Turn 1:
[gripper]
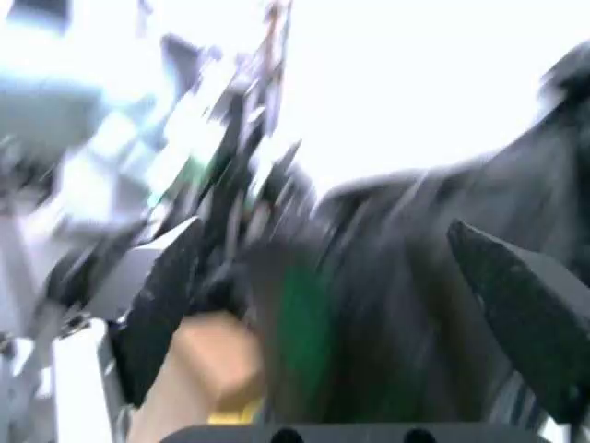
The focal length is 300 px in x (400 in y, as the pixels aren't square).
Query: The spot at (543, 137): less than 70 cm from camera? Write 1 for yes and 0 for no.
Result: 1
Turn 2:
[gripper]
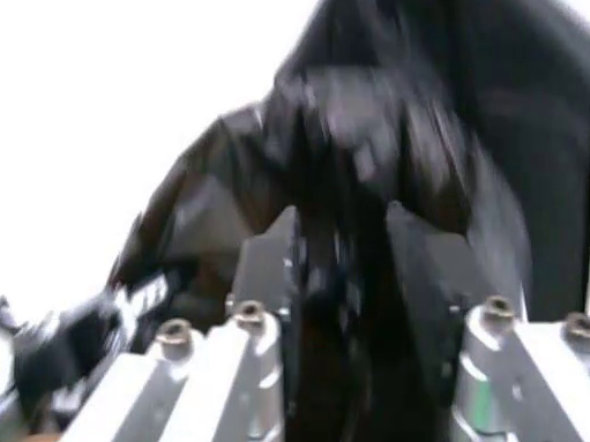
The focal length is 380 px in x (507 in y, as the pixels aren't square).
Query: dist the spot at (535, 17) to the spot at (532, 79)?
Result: 3.2 cm
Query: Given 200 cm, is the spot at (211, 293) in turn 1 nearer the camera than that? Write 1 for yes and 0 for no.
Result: 1
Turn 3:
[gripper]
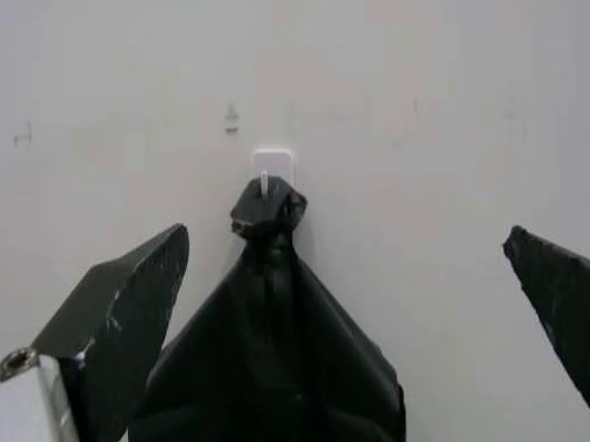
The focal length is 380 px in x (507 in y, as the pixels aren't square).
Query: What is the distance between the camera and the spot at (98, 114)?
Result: 47.8 cm
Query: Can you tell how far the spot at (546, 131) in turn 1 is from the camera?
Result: 34.8 cm
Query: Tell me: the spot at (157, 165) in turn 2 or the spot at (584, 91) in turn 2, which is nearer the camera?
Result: The spot at (584, 91) in turn 2
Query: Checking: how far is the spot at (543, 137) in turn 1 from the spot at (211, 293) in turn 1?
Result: 95.5 cm
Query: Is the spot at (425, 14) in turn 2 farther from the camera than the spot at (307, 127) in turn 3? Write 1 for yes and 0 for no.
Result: 0
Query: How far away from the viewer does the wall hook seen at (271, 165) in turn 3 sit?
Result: 43.6 cm
